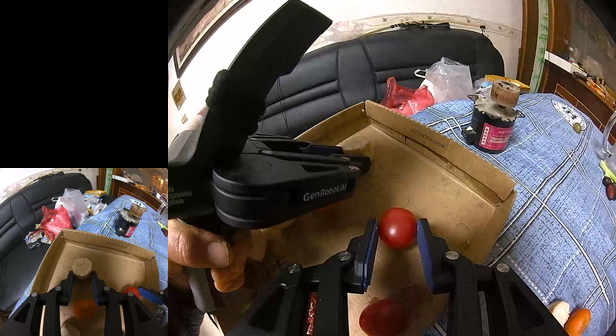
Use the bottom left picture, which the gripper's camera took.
1. How much distance separates the camera from the shallow cardboard box located at (116, 245)?
Approximately 5.3 in.
2. How much distance separates the camera from the spot at pixel (74, 247)?
Approximately 6.1 in.
3. How much distance separates the camera from the red label located at (130, 231)?
Approximately 6.8 in.
4. How much distance separates the camera from the orange fruit located at (84, 309)?
Approximately 3.1 in.
5. How much distance separates the camera from the spot at pixel (140, 279)?
Approximately 5.1 in.
